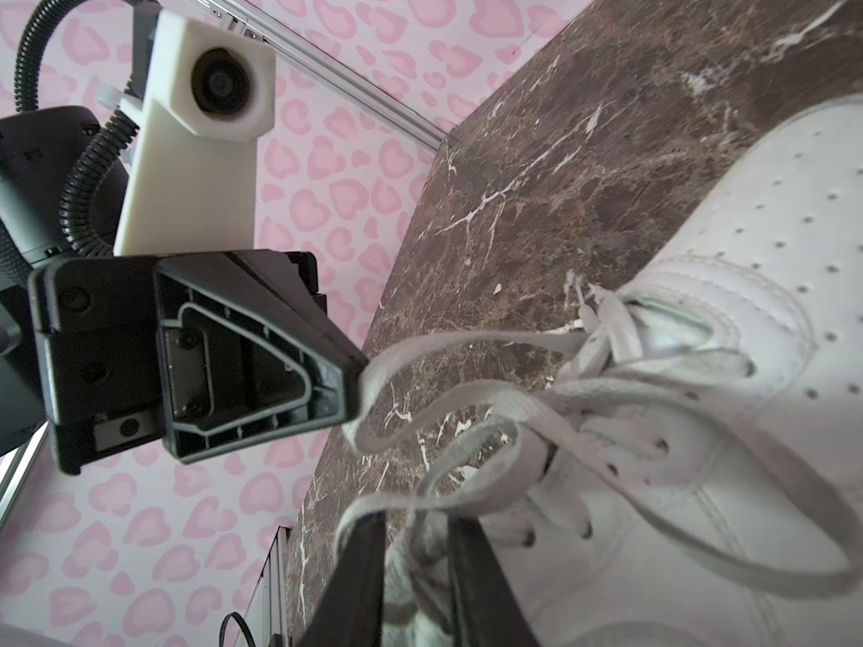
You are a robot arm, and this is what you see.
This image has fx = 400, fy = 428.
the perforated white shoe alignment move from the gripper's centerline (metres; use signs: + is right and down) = (0.074, -0.008)
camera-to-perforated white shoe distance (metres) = 0.092
